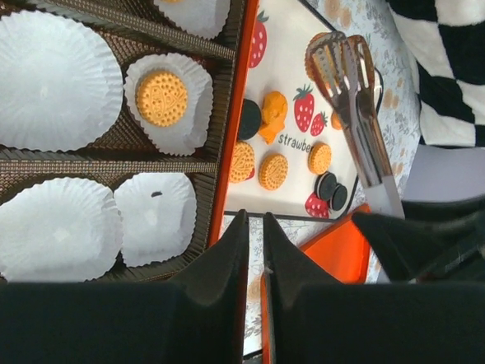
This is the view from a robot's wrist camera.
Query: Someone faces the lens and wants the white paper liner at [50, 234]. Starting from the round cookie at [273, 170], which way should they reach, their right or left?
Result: right
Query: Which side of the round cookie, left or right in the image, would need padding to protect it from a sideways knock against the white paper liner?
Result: left
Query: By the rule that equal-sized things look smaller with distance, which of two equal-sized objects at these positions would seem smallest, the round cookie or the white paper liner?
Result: the round cookie
